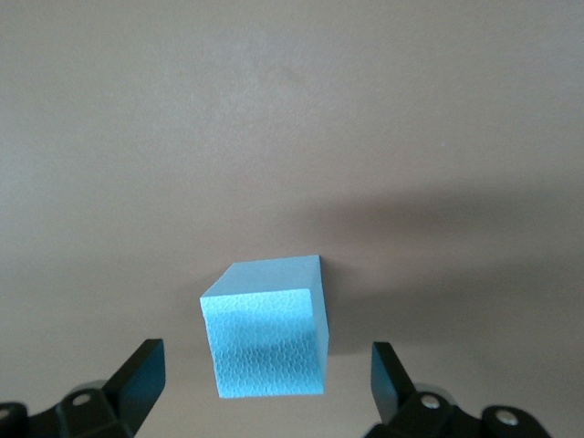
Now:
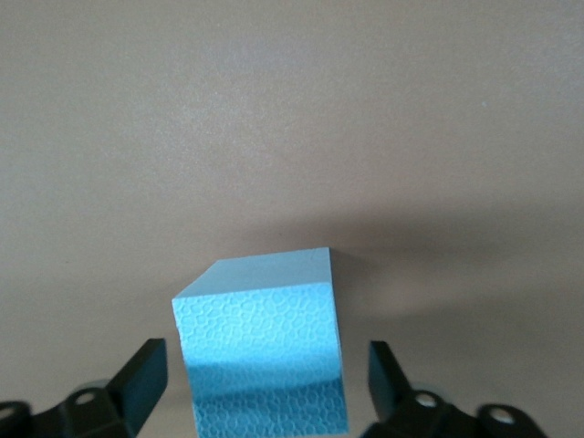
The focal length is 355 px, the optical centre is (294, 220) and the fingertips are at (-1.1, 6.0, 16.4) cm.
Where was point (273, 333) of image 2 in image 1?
[270, 323]
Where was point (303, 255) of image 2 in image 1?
[297, 262]
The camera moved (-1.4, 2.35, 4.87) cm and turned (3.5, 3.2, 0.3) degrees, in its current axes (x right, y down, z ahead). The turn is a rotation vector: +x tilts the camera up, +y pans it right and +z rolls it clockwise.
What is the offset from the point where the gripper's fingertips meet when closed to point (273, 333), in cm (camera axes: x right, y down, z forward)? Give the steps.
Same point in image 1: (270, 323)
Lens distortion: small
With the camera's turn undone = (270, 323) rotated by (-3.5, -3.2, -0.3) degrees = (250, 348)
Parallax in x = 250 − 273 = -23 px
Pixels from centre = 250 − 294 = -44 px
Depth = (focal length × move right − pixels from centre × move ahead) / parallax = (355 × (-1.4) − (-44) × 4.87) / (-23) = (-497 − (-214.28)) / (-23) = -282.72 / (-23) = 12.3 cm
Right of the camera = (x − centre x) × depth / focal length = (273 − 294) × 12.3 / 355 = -0.7 cm
Down from the camera = (y − centre y) × depth / focal length = (333 − 220) × 12.3 / 355 = 3.9 cm
From the fingertips = (right, down, depth) − fingertips = (-0.7, 3.9, 12.3) − (-1.1, 6.0, 16.4) = (0.4, -2.1, -4.1) cm
If I closed now, would that point be between the fingertips? no
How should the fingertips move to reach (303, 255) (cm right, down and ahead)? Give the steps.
Same point in image 1: (297, 262)
Lens distortion: small
With the camera's turn undone = (297, 262) rotated by (-3.5, -3.2, -0.3) degrees = (277, 284)
Parallax in y = 284 − 255 = 29 px
Pixels from centre = 284 − 220 = 64 px
Depth = (focal length × move down − pixels from centre × move ahead) / parallax = (355 × 2.35 − 64 × 4.87) / 29 = (834.25 − 311.68) / 29 = 522.57 / 29 = 18.0 cm
Right of the camera = (x − centre x) × depth / focal length = (303 − 294) × 18.0 / 355 = 0.5 cm
Down from the camera = (y − centre y) × depth / focal length = (255 − 220) × 18.0 / 355 = 1.8 cm
From the fingertips = (right, down, depth) − fingertips = (0.5, 1.8, 18.0) − (-1.1, 6.0, 16.4) = (1.6, -4.2, 1.6) cm
If I closed now, would that point be between the fingertips? no
